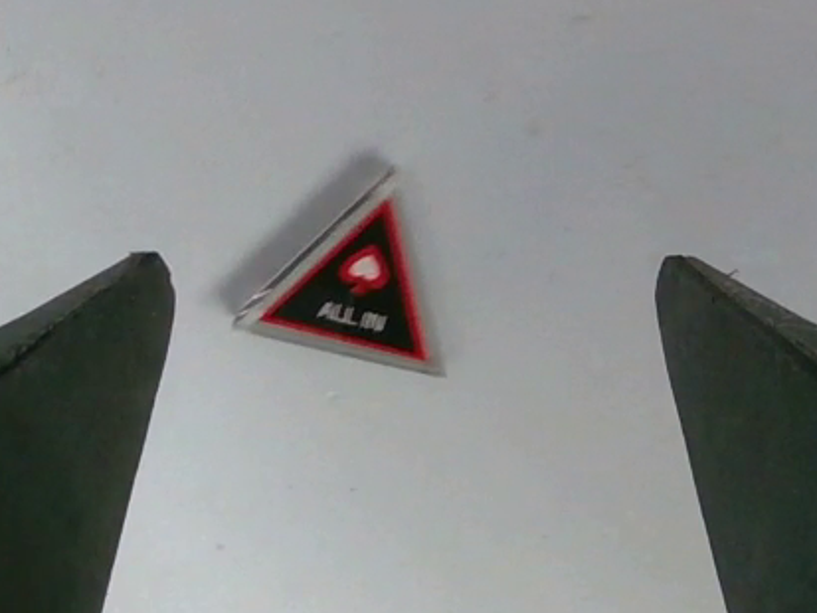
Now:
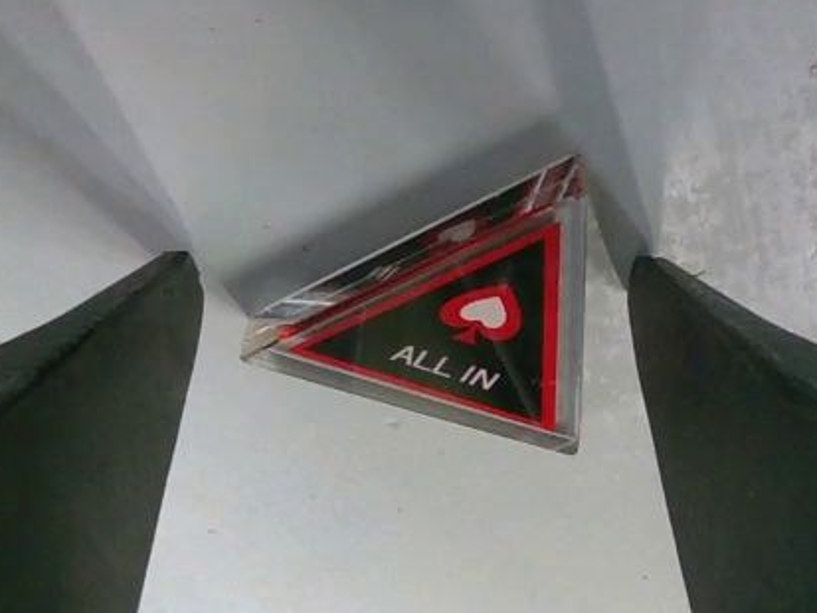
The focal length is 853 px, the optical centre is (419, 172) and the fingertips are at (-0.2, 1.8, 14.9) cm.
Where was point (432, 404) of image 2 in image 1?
[352, 349]
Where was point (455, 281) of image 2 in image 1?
[344, 249]
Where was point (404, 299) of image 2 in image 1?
[318, 267]
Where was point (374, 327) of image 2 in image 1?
[305, 291]
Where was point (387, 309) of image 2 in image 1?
[310, 276]
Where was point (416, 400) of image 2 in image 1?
[342, 347]
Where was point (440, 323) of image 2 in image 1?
[340, 281]
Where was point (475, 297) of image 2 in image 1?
[357, 258]
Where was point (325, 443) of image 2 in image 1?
[293, 422]
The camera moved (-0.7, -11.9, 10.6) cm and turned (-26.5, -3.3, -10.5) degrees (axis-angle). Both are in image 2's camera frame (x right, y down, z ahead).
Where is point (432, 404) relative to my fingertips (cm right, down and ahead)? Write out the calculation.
Match in image 1: (352, 349)
Lens distortion: small
With the camera's turn undone = (352, 349) rotated by (26.5, 3.3, 10.5) degrees = (407, -62)
Shift in y = -62 - 404 = -466 px
Pixels from centre = -62 - 172 = -234 px
Depth = (focal length × move down - pixels from centre × move ahead) / shift = (853 × (-11.9) - (-234) × 10.6) / (-466) = (-10150.7 - (-2480.4)) / (-466) = -7670.3 / (-466) = 16.5 cm
Right of the camera = (x - centre x) × depth / focal length = (432 - 419) × 16.5 / 853 = 0.3 cm
Down from the camera = (y - centre y) × depth / focal length = (404 - 172) × 16.5 / 853 = 4.5 cm
Offset = (right, down, depth) - fingertips = (0.3, 4.5, 16.5) - (-0.2, 1.8, 14.9) = (0.5, 2.7, 1.6) cm
Would closing now pinch that exact spot? no
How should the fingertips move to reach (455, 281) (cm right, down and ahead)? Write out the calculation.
Match in image 1: (344, 249)
Lens distortion: small
With the camera's turn undone = (344, 249) rotated by (26.5, 3.3, 10.5) degrees = (415, -170)
Shift in y = -170 - 281 = -451 px
Pixels from centre = -170 - 172 = -342 px
Depth = (focal length × move down - pixels from centre × move ahead) / shift = (853 × (-11.9) - (-342) × 10.6) / (-451) = (-10150.7 - (-3625.2)) / (-451) = -6525.5 / (-451) = 14.5 cm
Right of the camera = (x - centre x) × depth / focal length = (455 - 419) × 14.5 / 853 = 0.6 cm
Down from the camera = (y - centre y) × depth / focal length = (281 - 172) × 14.5 / 853 = 1.9 cm
Offset = (right, down, depth) - fingertips = (0.6, 1.9, 14.5) - (-0.2, 1.8, 14.9) = (0.8, 0.1, -0.4) cm
Would closing now pinch that exact spot? yes
